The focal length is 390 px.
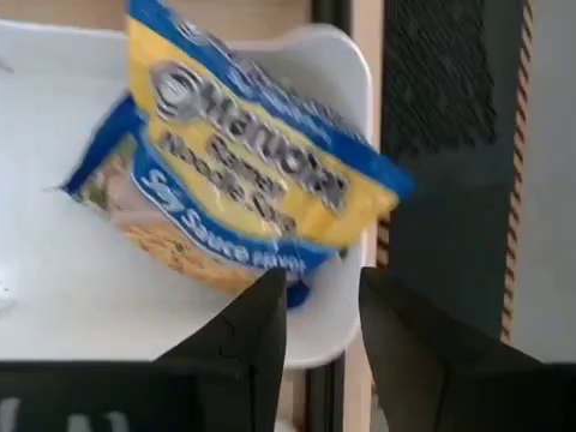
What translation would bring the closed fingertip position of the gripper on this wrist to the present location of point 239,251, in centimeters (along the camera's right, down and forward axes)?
(-3.2, -0.4, 5.7)

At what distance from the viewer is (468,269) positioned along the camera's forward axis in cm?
64.0

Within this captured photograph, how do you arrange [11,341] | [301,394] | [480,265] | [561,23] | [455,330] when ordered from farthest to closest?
[561,23] → [480,265] → [301,394] → [11,341] → [455,330]

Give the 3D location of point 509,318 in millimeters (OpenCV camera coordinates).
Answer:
(745, 345, 1280)

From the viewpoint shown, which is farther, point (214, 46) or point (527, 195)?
point (527, 195)

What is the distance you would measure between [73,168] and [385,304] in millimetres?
194

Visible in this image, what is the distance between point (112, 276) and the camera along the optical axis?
214 mm

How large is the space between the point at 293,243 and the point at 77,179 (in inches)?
4.51

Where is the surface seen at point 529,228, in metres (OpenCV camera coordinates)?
(0.809, 0.042, 1.273)

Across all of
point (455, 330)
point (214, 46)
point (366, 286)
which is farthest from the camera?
point (214, 46)

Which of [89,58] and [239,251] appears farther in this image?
[89,58]

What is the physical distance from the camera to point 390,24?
52.3cm

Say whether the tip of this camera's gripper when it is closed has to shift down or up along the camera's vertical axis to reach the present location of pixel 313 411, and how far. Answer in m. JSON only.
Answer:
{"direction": "down", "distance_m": 0.100}

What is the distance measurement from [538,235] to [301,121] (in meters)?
1.40

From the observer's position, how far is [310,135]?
16.1 cm

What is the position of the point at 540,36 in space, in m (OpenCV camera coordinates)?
(0.814, -0.579, 1.226)

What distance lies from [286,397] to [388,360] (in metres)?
0.18

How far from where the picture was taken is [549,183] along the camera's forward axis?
4.187 ft

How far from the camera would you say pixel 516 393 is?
0.04 metres

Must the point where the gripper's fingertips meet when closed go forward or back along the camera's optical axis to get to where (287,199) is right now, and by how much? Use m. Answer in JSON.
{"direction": "forward", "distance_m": 0.053}

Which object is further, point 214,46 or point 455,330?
point 214,46

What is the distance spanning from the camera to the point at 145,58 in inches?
5.55

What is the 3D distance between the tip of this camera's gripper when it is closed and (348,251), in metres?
0.07

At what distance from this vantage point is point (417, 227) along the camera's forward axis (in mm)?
596

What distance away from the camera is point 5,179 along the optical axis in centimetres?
20.4

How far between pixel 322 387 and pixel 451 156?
442 millimetres

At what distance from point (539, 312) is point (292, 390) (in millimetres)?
1385
